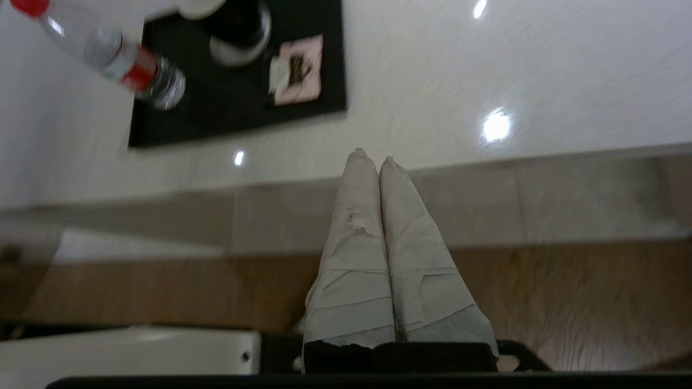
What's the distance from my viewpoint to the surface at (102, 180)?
21.1 in or so.
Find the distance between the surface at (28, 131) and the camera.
It's about 24.1 in away.
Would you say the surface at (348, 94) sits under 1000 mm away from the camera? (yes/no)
yes
